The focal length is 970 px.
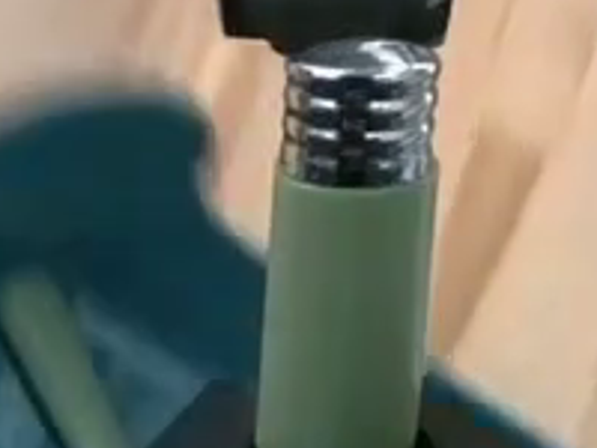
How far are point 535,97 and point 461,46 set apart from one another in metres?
0.040

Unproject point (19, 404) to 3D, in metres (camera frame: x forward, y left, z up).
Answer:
(0.271, 0.080, -0.052)

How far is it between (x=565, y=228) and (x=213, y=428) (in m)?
0.323

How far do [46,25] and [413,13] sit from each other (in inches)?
9.20

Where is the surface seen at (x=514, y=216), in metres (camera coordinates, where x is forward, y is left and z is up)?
(0.379, -0.083, 0.003)

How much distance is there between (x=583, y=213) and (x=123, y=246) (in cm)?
19.9

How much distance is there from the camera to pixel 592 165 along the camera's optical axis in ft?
1.328

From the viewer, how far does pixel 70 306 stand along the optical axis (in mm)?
284

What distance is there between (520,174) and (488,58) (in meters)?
0.047

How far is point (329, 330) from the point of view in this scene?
84mm

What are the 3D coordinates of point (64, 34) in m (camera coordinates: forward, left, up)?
(0.300, 0.073, 0.059)

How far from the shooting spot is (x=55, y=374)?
0.902 ft

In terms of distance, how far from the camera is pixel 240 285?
298 millimetres

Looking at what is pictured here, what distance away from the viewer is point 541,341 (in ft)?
1.227

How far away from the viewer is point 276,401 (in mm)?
87

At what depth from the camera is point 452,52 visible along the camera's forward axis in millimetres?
378

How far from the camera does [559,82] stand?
404 millimetres

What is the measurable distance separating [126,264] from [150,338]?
24 mm
